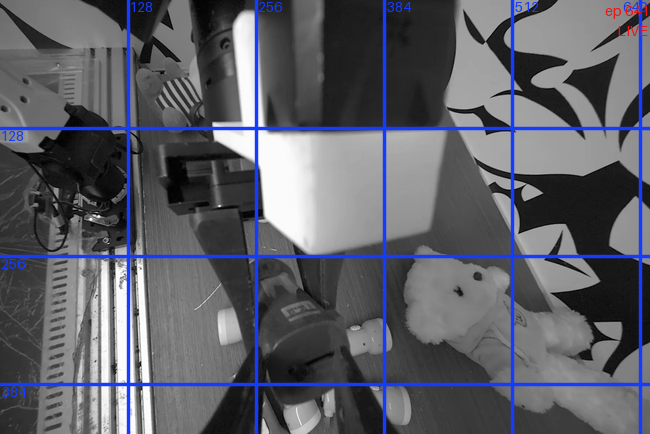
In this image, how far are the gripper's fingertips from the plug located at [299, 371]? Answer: 0.009 metres
